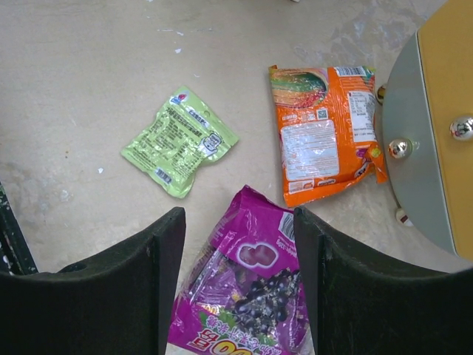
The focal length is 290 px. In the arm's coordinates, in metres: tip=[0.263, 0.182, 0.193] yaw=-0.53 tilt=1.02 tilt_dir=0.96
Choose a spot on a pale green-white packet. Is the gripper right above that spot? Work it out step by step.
Pale green-white packet: at (186, 137)
Spot straight below the gripper: (220, 215)
Error right in the image ~ -0.038 m
Error up in the image ~ 0.086 m
Image right, in the arm's axes = (cos(yaw), sin(yaw)) = (cos(-0.53), sin(-0.53)) = (0.863, -0.506)
Image up, in the arm's axes = (-sin(yaw), cos(yaw)) = (0.506, 0.863)
Move = error right * image right + error up * image up = -0.038 * (0.863, -0.506) + 0.086 * (0.506, 0.863) = (0.011, 0.093) m
New position = tip + move = (0.263, 0.182) + (0.011, 0.093) = (0.274, 0.275) m
Distance to move = sqrt(0.011**2 + 0.093**2) = 0.094 m
Lined up (within 0.02 m)? 0.094 >= 0.02, so no
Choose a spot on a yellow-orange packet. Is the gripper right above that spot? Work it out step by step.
Yellow-orange packet: at (330, 149)
Spot straight below the gripper: (220, 215)
Error right in the image ~ 0.120 m
Error up in the image ~ 0.072 m
Image right, in the arm's axes = (cos(yaw), sin(yaw)) = (cos(-0.53), sin(-0.53)) = (0.863, -0.506)
Image up, in the arm's axes = (-sin(yaw), cos(yaw)) = (0.506, 0.863)
Move = error right * image right + error up * image up = 0.120 * (0.863, -0.506) + 0.072 * (0.506, 0.863) = (0.140, 0.001) m
New position = tip + move = (0.263, 0.182) + (0.140, 0.001) = (0.403, 0.183) m
Distance to move = sqrt(0.140**2 + 0.001**2) = 0.140 m
Lined up (within 0.02 m)? 0.140 >= 0.02, so no
